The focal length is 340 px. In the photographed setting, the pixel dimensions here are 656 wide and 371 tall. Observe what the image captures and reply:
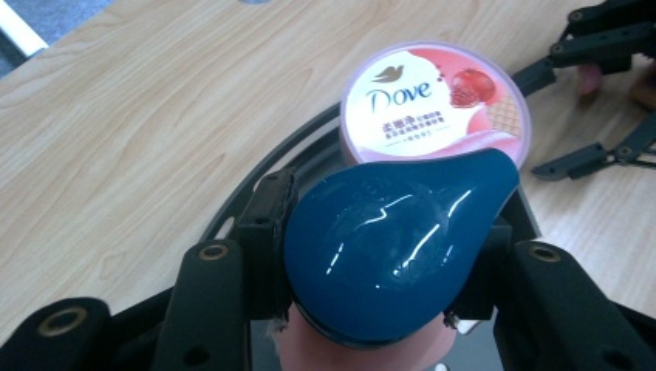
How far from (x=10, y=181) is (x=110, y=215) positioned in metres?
0.084

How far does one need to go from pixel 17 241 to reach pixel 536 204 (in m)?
0.353

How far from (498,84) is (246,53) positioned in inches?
7.75

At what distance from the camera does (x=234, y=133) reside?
0.827 feet

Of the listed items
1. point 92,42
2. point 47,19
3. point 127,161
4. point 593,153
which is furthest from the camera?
point 47,19

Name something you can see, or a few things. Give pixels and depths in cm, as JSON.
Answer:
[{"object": "pink Dove jar", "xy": [437, 105], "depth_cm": 17.4}, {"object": "glossy blue teardrop cap", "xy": [395, 238], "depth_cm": 7.3}]

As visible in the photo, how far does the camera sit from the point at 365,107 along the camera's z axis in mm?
175

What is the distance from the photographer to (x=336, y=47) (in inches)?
11.01

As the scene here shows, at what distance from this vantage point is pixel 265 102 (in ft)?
0.858

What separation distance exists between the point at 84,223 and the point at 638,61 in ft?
1.450

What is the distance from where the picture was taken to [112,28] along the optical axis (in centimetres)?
29.2

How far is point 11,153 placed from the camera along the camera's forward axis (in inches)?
9.82

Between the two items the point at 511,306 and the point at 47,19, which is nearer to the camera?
the point at 511,306

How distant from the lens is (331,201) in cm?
7.9

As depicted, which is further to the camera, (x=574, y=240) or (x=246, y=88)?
(x=246, y=88)

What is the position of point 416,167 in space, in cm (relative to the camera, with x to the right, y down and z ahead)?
(2.2, -0.5, 8.4)

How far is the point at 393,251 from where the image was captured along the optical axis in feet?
0.236

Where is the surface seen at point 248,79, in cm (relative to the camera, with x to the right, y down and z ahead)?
(-6.4, -8.6, 27.0)
